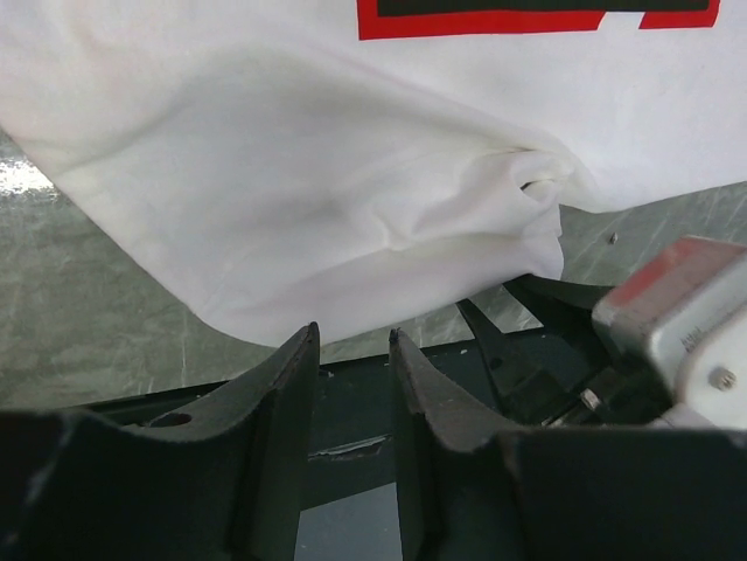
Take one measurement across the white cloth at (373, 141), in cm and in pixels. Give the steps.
True size: about 15.4 cm
Endpoints: (373, 40), (373, 327)
Size in pixels = 327 - 40 = 287 px
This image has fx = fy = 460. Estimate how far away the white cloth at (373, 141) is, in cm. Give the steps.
Depth = focal length * true size / size in pixels = 460 * 15.4 / 287 = 24.7 cm
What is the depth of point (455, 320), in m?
0.321
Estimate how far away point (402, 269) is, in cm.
27.4
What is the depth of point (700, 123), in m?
0.338
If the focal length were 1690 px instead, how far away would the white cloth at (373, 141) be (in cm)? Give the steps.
Depth = focal length * true size / size in pixels = 1690 * 15.4 / 287 = 90.7 cm
